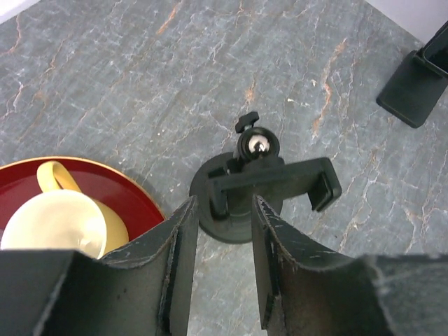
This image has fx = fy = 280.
Input: Does the yellow cup at (53,176) sit on the left-hand side of the gripper in this picture?
A. Yes B. No
Output: A. Yes
Input: does the gripper need to shift right to line up with the red tray at (101,182)
A. Yes B. No
Output: B. No
